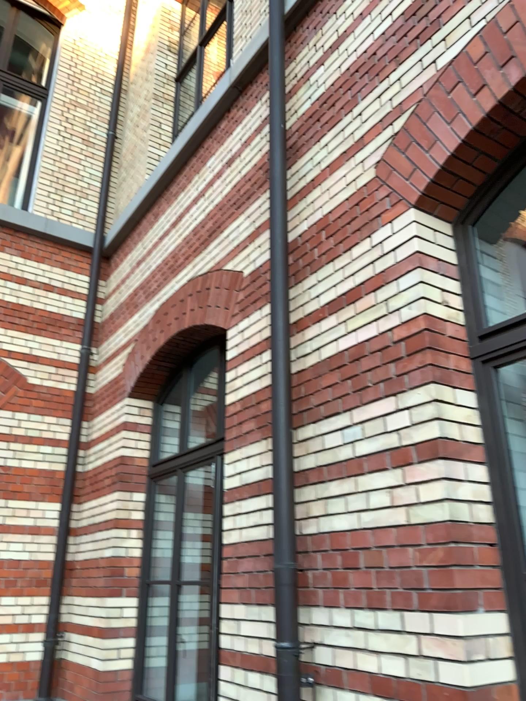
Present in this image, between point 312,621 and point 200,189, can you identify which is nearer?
point 312,621

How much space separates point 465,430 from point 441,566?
498 millimetres

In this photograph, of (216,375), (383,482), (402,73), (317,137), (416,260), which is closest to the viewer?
(383,482)

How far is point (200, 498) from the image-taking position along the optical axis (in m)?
4.02

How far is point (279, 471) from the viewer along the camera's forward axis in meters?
2.56

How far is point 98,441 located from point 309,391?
265cm

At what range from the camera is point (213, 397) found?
401cm

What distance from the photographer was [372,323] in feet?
8.20

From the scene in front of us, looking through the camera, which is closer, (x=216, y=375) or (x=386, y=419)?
(x=386, y=419)

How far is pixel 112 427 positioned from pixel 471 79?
147 inches

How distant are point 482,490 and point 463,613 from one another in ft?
1.37

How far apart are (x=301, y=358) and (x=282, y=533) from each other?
82 centimetres

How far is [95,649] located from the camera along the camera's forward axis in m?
4.26

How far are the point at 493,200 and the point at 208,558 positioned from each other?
2.64m

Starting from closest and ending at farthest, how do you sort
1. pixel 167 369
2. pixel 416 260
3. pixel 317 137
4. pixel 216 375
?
pixel 416 260 < pixel 317 137 < pixel 216 375 < pixel 167 369

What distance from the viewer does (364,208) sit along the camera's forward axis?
2.72 m

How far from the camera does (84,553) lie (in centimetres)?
443

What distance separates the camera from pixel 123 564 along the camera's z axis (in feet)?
14.8

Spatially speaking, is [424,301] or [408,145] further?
[408,145]

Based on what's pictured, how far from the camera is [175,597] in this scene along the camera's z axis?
4477 millimetres

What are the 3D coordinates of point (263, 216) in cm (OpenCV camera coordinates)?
(1, -76, 348)

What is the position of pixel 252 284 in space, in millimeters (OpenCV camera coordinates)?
(-58, -343, 3434)

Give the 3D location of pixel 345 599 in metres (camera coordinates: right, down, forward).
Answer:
(0.32, 0.99, 2.25)
